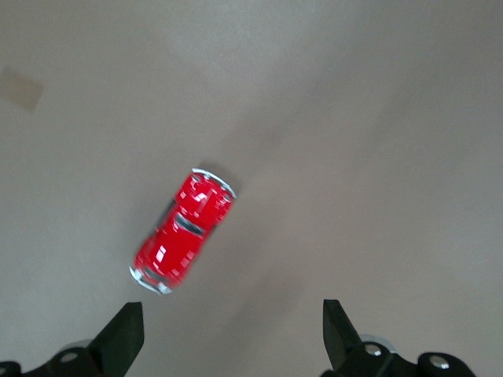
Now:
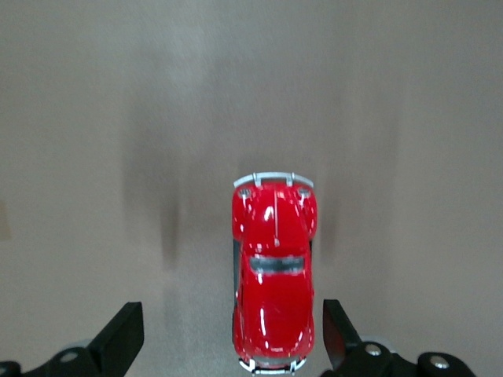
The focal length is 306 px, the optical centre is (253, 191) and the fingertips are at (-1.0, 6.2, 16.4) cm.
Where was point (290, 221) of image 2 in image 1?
[210, 209]
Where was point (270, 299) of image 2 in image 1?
[175, 243]
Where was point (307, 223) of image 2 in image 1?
[219, 215]
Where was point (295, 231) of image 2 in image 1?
[210, 215]
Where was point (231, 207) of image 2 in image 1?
[183, 181]
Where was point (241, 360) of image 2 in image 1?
[133, 268]
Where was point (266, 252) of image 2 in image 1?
[187, 216]
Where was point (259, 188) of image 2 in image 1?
[206, 180]
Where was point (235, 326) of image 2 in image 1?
[144, 246]
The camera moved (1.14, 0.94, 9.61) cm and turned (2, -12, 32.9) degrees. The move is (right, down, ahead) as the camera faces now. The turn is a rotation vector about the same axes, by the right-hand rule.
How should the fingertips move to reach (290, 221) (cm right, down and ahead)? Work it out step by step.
Same point in image 1: (210, 209)
Lens distortion: small
Without the rotation = (210, 209) rotated by (-2, 12, -32.9) degrees = (291, 222)
Parallax in x = 291 − 290 = 1 px, too small to triangulate
Depth by eye ≈ 14.8 cm
Right of the camera = (x − centre x) × depth ÷ focal length = (290 − 253) × 14.8 ÷ 306 = 1.8 cm
Down from the camera = (y − centre y) × depth ÷ focal length = (221 − 191) × 14.8 ÷ 306 = 1.5 cm
Offset = (right, down, depth) − fingertips = (1.8, 1.5, 14.8) − (-1.0, 6.2, 16.4) = (2.8, -4.7, -1.6) cm
Would closing now pinch that exact spot? no
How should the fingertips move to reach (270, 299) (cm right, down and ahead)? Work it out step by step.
Same point in image 1: (175, 243)
Lens distortion: small
Without the rotation = (175, 243) rotated by (-2, 12, -32.9) degrees = (280, 268)
Parallax in y = 268 − 299 = -31 px
Pixels from centre = 268 − 191 = 77 px
Depth = (focal length × move down − pixels from centre × move ahead) ÷ parallax = (306 × 0.94 − 77 × 9.61) ÷ (-31) = (287.64 − 739.97) ÷ (-31) = -452.33 ÷ (-31) = 14.6 cm
Right of the camera = (x − centre x) × depth ÷ focal length = (270 − 253) × 14.6 ÷ 306 = 0.8 cm
Down from the camera = (y − centre y) × depth ÷ focal length = (299 − 191) × 14.6 ÷ 306 = 5.2 cm
Offset = (right, down, depth) − fingertips = (0.8, 5.2, 14.6) − (-1.0, 6.2, 16.4) = (1.8, -1.0, -1.8) cm
Would closing now pinch that exact spot? maybe
